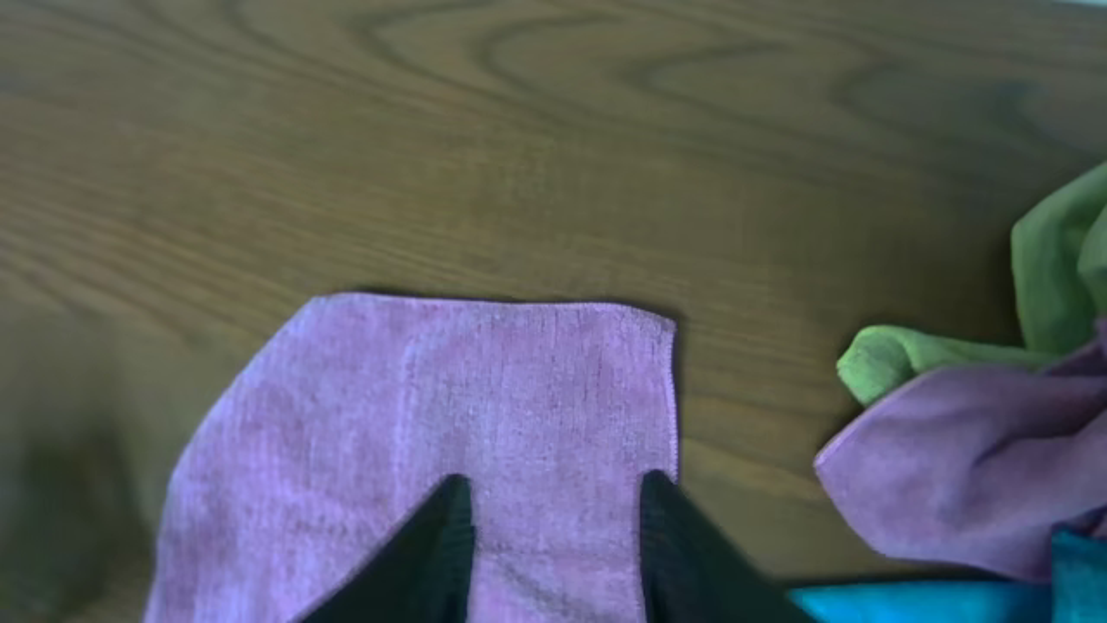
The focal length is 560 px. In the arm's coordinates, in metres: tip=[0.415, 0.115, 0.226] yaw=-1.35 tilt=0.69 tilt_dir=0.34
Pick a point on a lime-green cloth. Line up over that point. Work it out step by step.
Lime-green cloth: pixel (1059, 236)
Going straight down, the gripper lands at: (587, 475)
Gap right in the image ≈ 0.264 m
Gap up in the image ≈ 0.130 m
Image right, in the arm's axes = (cos(yaw), sin(yaw)) = (cos(-1.35), sin(-1.35)) = (0.219, -0.976)
Image up, in the arm's axes = (-sin(yaw), cos(yaw)) = (0.976, 0.219)
Move = gap right · image right + gap up · image up = 0.264 · (0.219, -0.976) + 0.130 · (0.976, 0.219) = (0.185, -0.229) m
New position = tip + move = (0.415, 0.115) + (0.185, -0.229) = (0.600, -0.114) m
Distance to move = √(0.185² + (-0.229)²) = 0.294 m
Lined up before the move (within 0.02 m)? 0.294 ≥ 0.02, so no
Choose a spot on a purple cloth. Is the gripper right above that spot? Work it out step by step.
Purple cloth: pixel (398, 391)
Going straight down, the gripper lands at: (587, 475)
Gap right in the image ≈ -0.113 m
Gap up in the image ≈ 0.046 m
Image right, in the arm's axes = (cos(yaw), sin(yaw)) = (cos(-1.35), sin(-1.35)) = (0.219, -0.976)
Image up, in the arm's axes = (-sin(yaw), cos(yaw)) = (0.976, 0.219)
Move = gap right · image right + gap up · image up = -0.113 · (0.219, -0.976) + 0.046 · (0.976, 0.219) = (0.020, 0.120) m
New position = tip + move = (0.415, 0.115) + (0.020, 0.120) = (0.435, 0.235) m
Distance to move = √(0.020² + 0.120²) = 0.122 m
Lined up (within 0.02 m)? 0.122 ≥ 0.02, so no
